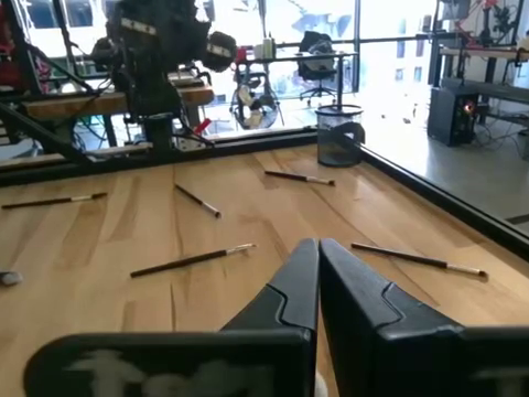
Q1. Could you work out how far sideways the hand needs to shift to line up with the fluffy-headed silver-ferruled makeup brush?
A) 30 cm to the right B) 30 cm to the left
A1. B) 30 cm to the left

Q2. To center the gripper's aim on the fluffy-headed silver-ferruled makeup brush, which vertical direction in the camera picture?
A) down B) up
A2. A) down

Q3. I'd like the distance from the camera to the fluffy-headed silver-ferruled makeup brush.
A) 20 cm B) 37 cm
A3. B) 37 cm

